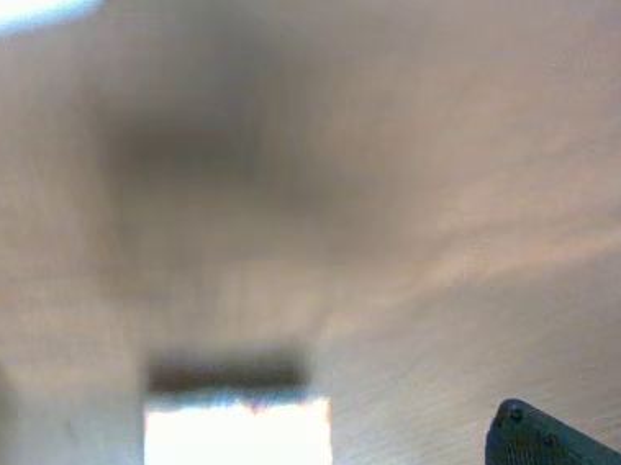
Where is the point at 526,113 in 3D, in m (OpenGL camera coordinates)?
(0.103, 0.057, -0.276)

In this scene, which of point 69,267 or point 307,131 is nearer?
point 69,267

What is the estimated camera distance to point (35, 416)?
20.4 cm

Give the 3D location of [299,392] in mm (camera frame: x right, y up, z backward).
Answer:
(-6, -69, -229)

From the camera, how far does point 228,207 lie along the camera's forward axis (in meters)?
0.237

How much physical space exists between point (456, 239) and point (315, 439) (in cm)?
11.0

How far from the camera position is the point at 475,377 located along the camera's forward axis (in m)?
0.247

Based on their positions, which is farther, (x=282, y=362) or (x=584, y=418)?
(x=584, y=418)

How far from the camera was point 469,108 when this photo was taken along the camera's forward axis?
0.886 ft

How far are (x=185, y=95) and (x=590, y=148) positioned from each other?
197 millimetres

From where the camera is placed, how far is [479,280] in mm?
255

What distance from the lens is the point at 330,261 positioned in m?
0.242

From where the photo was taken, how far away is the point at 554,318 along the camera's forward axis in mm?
259

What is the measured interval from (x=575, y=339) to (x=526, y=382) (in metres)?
0.031

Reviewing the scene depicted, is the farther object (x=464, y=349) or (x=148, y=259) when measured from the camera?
(x=464, y=349)

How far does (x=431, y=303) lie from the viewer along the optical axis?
9.78 inches

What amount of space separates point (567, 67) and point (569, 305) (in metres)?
0.118

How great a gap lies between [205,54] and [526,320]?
0.630 ft

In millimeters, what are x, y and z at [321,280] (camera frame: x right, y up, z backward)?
(4, -22, -240)

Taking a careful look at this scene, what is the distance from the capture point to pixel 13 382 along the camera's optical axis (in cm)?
20.5

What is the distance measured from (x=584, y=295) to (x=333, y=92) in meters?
0.149
